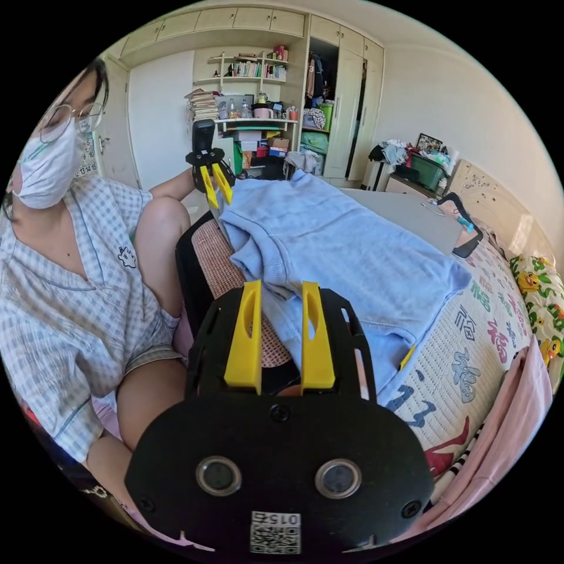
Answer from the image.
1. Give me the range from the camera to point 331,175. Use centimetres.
Maybe 202.3 cm.
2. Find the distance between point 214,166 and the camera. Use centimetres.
Looks like 29.8 cm.
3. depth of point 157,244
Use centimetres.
32.9 cm from the camera.
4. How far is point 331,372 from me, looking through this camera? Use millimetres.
Somewhere near 61 mm.
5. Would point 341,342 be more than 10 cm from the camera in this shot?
no
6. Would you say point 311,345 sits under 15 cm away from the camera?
yes
